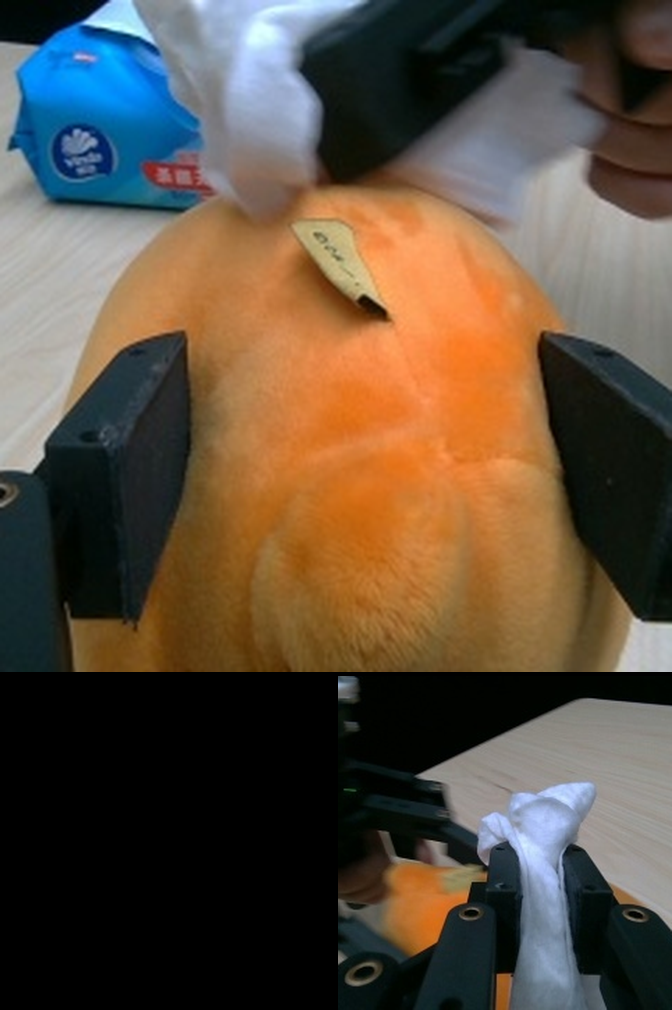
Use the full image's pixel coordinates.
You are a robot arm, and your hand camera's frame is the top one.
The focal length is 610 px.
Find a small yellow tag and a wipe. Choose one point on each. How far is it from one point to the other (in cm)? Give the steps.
Small yellow tag: at (340, 267), depth ≈ 8.5 cm
Wipe: at (250, 96), depth ≈ 9.1 cm
Offset across the image ≈ 3.0 cm
Depth offset = 9.1 − 8.5 = 0.6 cm
Total distance = √(offset across the image² + depth offset²) = √(3.0² + 0.6²) = 3.1 cm
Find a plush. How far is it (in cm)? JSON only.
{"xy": [374, 561], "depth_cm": 7.1}
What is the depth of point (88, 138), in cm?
29.3
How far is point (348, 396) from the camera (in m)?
0.081
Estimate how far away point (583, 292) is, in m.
0.266
